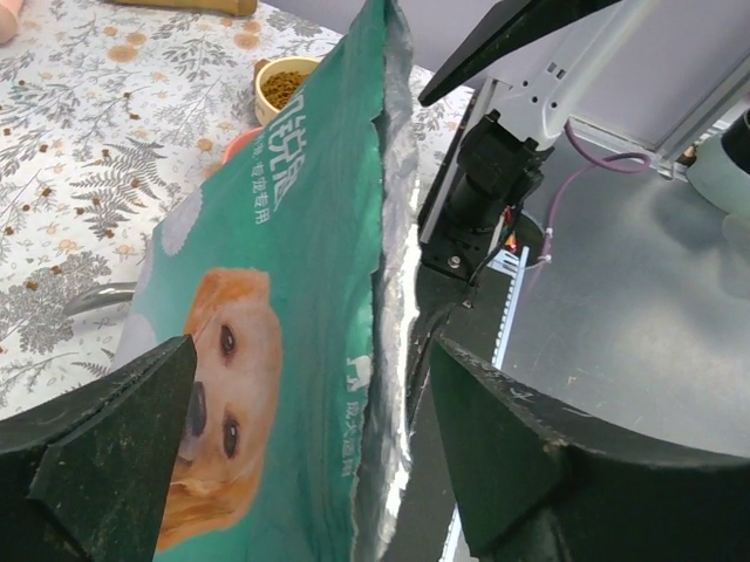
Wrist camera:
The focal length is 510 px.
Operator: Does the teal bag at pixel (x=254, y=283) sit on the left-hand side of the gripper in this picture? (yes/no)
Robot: Yes
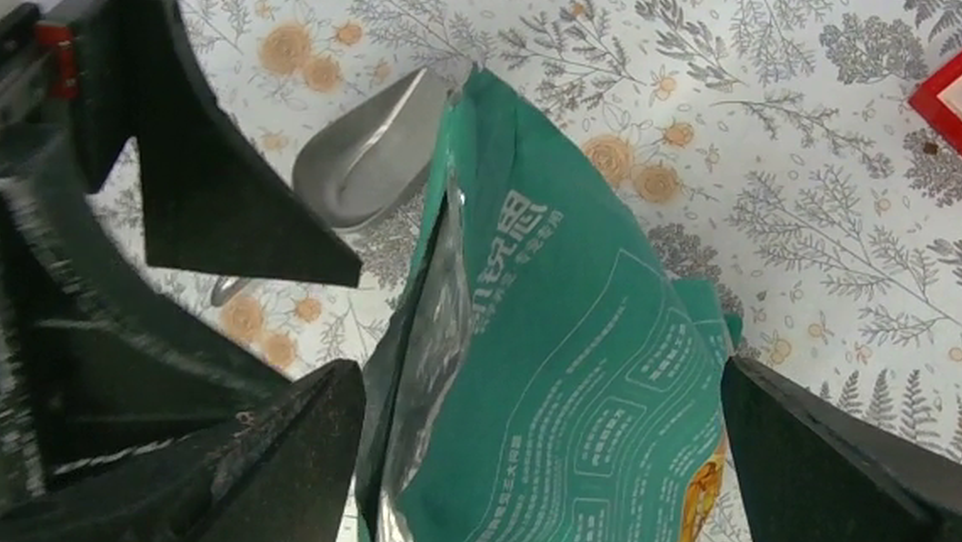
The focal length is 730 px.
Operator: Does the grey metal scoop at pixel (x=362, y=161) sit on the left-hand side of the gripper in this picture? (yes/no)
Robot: Yes
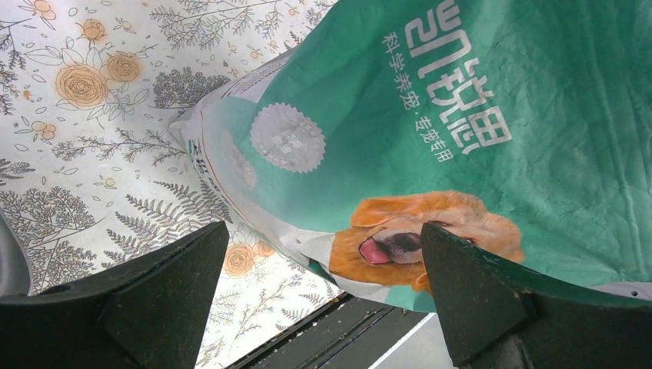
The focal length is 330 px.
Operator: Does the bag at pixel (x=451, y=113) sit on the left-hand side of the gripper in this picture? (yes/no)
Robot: No
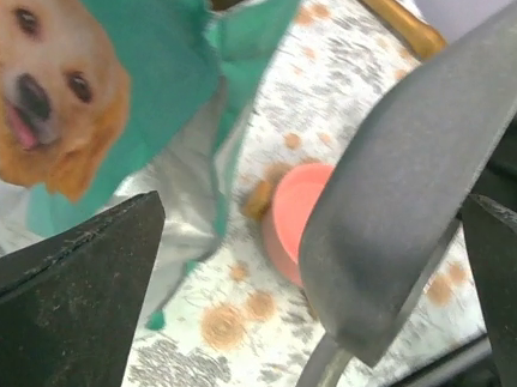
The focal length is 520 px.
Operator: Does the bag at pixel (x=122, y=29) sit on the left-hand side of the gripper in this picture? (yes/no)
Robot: Yes
